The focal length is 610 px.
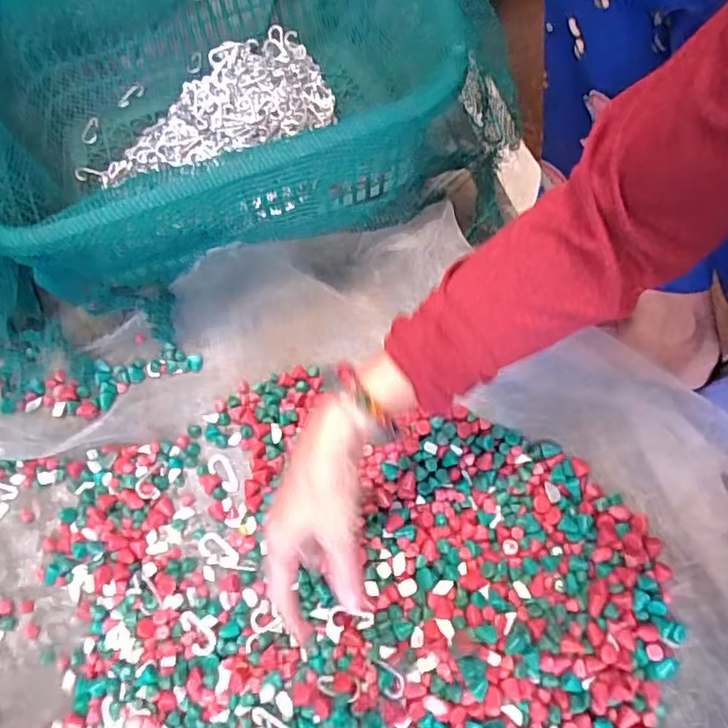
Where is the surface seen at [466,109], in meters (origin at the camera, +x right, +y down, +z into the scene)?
(0.089, -0.222, 0.516)

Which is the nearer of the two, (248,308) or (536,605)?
(536,605)

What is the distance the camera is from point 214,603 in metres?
0.511

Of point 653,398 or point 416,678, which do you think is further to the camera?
point 653,398

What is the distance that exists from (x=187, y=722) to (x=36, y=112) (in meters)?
0.598

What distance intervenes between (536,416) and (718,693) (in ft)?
0.770

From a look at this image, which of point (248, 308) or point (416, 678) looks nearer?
point (416, 678)

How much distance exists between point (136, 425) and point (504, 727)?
1.271 ft

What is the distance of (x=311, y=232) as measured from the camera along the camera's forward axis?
547 millimetres

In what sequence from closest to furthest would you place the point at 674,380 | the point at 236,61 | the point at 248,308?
1. the point at 674,380
2. the point at 248,308
3. the point at 236,61

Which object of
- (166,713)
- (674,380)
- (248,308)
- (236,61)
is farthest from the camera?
(236,61)

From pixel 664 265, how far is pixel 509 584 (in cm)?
28.7

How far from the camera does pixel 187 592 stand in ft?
1.678

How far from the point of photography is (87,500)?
0.537 meters

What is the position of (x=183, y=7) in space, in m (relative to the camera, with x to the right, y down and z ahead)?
(-0.193, -0.383, 0.625)

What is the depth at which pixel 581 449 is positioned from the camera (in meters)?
0.529

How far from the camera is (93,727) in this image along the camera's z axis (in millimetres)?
467

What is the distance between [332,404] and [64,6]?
19.99 inches

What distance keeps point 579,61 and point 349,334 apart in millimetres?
310

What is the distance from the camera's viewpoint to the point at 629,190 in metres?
0.310

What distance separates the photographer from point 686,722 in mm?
466

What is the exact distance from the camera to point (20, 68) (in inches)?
23.56

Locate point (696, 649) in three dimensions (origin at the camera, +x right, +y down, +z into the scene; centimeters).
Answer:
(25.4, 21.7, 48.3)
